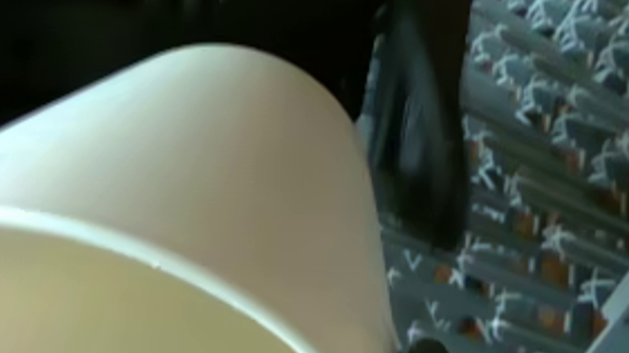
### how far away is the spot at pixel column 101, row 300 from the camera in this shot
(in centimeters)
12.3 cm

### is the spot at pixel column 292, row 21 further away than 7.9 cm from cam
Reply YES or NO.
YES

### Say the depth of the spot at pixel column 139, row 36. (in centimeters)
17.5 cm

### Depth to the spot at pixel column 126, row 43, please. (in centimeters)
17.5 cm

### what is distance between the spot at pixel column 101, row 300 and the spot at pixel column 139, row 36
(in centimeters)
7.5 cm

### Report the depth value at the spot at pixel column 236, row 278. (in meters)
0.067 m

